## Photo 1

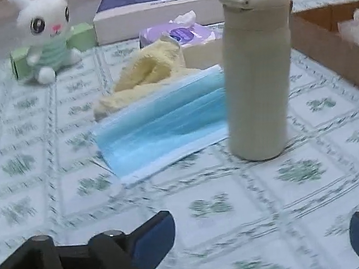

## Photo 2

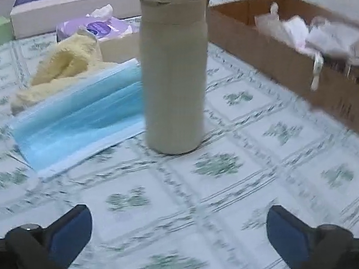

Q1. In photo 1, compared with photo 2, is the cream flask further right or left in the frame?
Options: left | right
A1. right

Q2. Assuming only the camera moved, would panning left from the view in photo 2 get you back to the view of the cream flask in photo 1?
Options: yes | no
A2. yes

